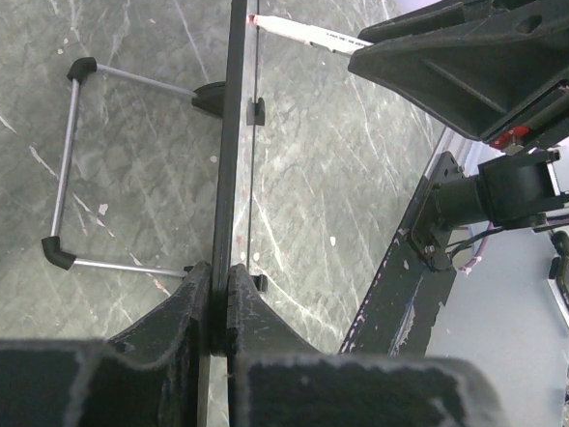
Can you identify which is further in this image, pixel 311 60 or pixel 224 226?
pixel 311 60

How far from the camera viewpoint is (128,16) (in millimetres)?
338

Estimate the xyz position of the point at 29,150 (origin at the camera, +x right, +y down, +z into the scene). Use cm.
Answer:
(-17.1, -4.3, 26.2)

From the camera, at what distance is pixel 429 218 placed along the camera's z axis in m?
0.570

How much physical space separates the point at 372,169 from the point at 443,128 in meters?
0.227

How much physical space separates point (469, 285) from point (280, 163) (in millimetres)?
367

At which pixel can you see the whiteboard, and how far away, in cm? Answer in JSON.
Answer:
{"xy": [237, 132], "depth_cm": 13.6}

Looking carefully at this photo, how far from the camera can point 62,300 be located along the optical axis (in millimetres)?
255

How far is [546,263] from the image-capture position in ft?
2.795

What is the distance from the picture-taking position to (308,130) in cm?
46.1

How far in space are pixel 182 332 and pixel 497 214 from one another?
0.504 meters

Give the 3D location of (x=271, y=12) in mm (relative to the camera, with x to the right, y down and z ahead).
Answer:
(-15, -223, 466)

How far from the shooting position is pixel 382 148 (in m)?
0.552

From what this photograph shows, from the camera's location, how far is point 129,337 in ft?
0.263

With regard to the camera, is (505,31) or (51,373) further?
(505,31)

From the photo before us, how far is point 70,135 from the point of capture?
0.282 m

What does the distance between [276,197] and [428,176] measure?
0.981 feet

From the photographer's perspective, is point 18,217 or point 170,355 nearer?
point 170,355
